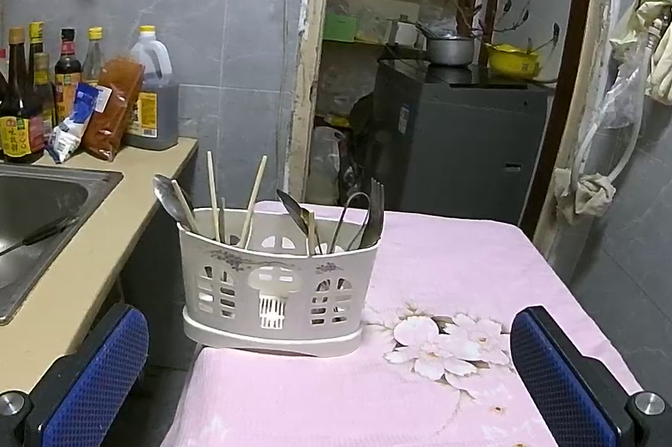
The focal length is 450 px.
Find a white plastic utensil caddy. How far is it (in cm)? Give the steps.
Location: (265, 297)
Endpoints: (183, 281), (368, 284)
Apparent span = √((368 − 183)² + (284 − 281)²) = 185 px
True span ≈ 17.5 cm
Depth = focal length × true span / apparent span = 450 × 17.5 / 185 = 42.6 cm
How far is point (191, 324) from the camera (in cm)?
42.1
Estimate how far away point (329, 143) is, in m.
1.970
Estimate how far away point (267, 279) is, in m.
0.385
